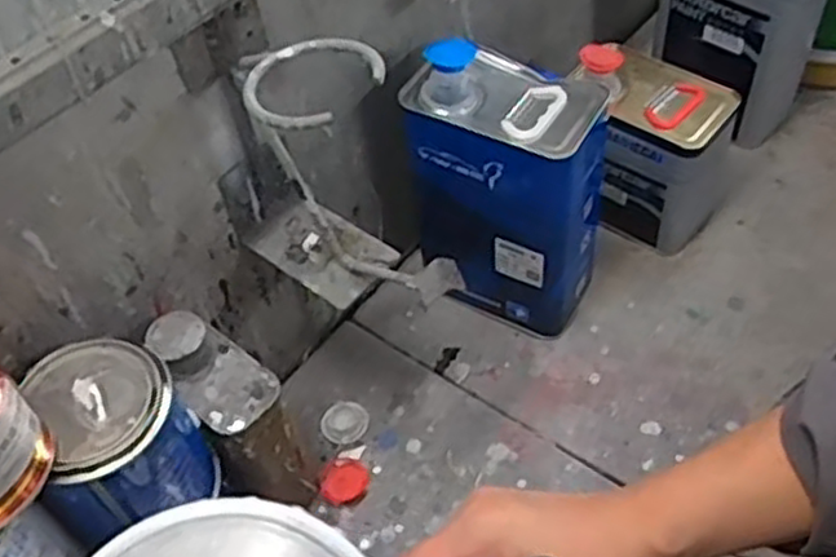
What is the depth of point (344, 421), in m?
0.85
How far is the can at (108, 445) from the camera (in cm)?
62.4
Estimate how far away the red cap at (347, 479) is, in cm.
81.8
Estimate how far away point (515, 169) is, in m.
0.80
